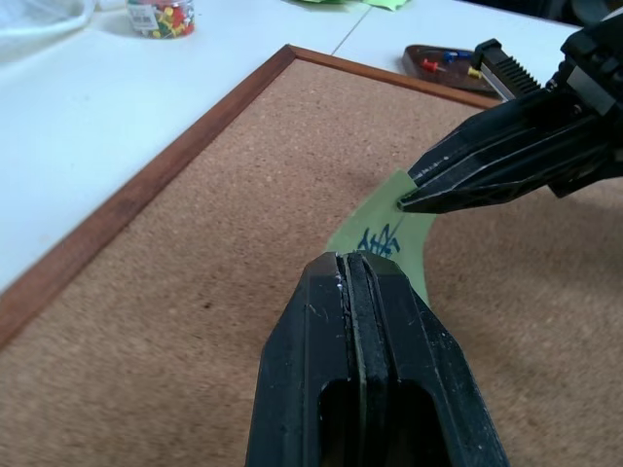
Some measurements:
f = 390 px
* **distance camera to pixel [574, 288]:** 182 millimetres
* **sensor-to-pixel [165, 164] distance:** 205 millimetres
* **d(pixel [165, 164], pixel [579, 237]):** 226 millimetres
* **pixel [178, 378] → pixel [522, 383] length:** 127 millimetres
